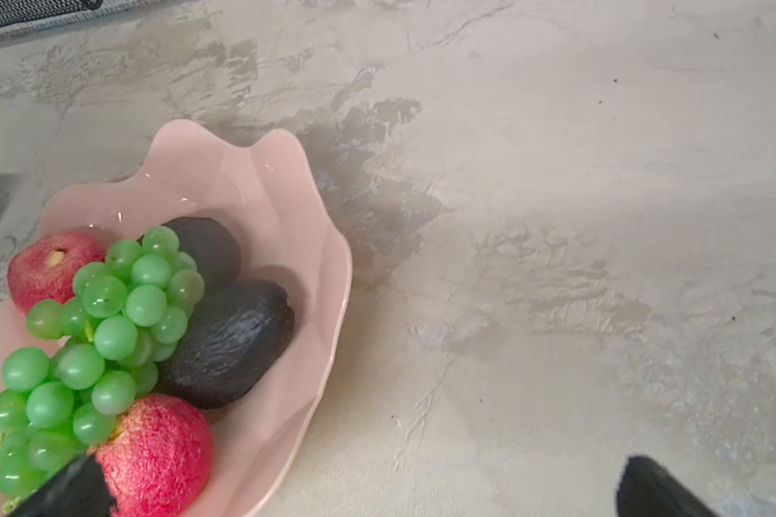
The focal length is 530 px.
Compared with the jaws, is the apple seen at x=42, y=268 on the left or the right? Answer in a sentence. -> For the apple seen at x=42, y=268, it's left.
The gripper needs to line up with the bowl seen at x=249, y=187; what side-to-side move does that take? Give it in mm. Answer in a sentence. -> That's 73mm left.
Is the avocado seen at x=239, y=332 further left than the gripper is? Answer yes or no. -> yes
